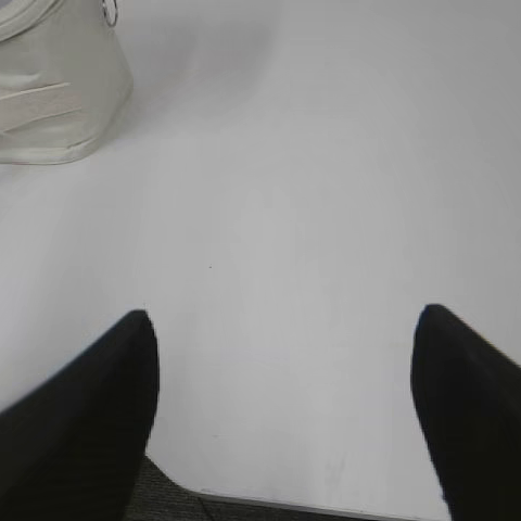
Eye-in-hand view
In the pointing direction, the distance still to close between the jaws and the bag seen at (24, 92) is 31.0 cm.
Lining my fingers up with the bag seen at (24, 92) takes a sideways move of 18.7 cm to the left.
From the hand camera's perspective, the bag seen at (24, 92) is offset from the gripper centerline by 0.9 cm up.
